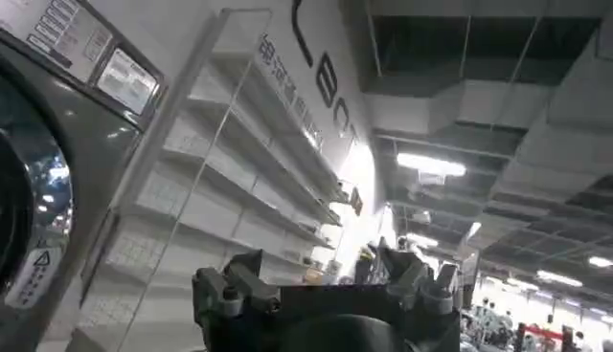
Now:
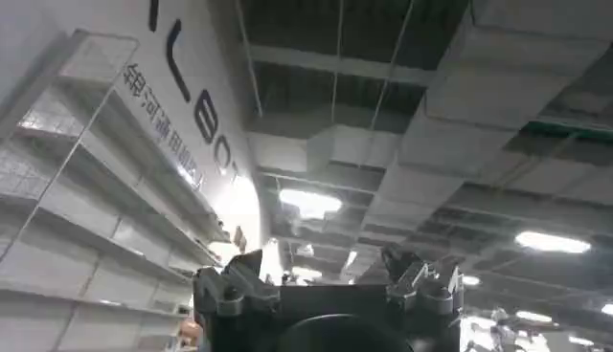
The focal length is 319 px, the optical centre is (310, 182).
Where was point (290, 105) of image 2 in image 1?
[412, 62]
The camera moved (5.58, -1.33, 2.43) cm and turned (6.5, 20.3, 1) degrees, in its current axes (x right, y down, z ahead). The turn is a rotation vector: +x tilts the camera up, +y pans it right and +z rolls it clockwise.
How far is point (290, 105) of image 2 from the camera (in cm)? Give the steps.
Same point in image 1: (412, 62)
Lens distortion: small
Corrected for the turn = (412, 62) rotated by (-6.5, -20.3, -1) degrees = (293, 106)
Disparity in x = 293 − 290 = 3 px, too small to triangulate
Depth by eye ≈ 515.6 cm
